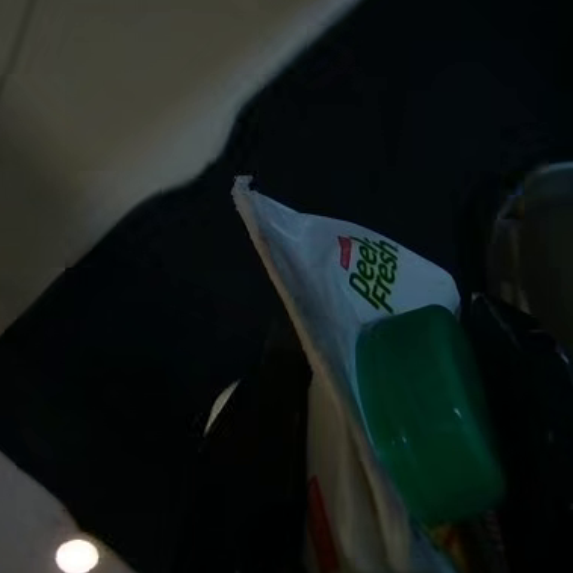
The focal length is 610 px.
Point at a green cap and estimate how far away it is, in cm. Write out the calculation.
Pixel: (421, 390)
Opposite edges: (401, 314), (452, 521)
Size in pixels = √((452 - 401)² + (521 - 314)²) = 213 px
Actual size ≈ 2.6 cm
Depth = focal length · actual size / size in pixels = 610 · 2.6 / 213 = 7.4 cm
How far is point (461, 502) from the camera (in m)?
0.071
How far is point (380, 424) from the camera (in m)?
0.073
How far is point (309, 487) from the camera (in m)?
0.070
